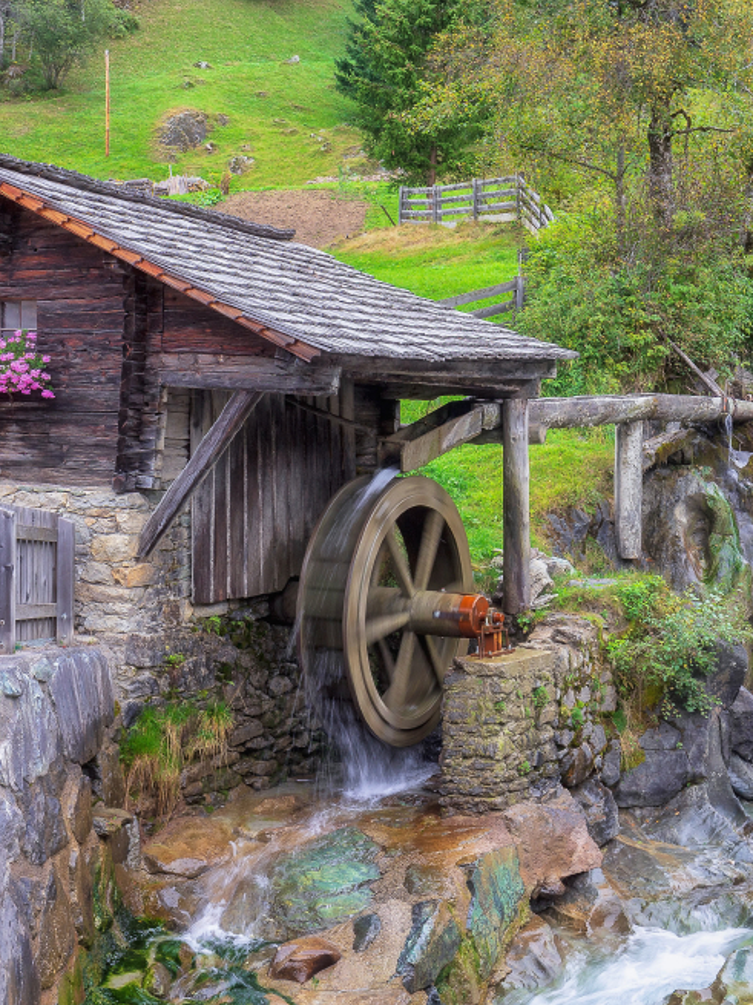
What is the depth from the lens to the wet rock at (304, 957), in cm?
646.5
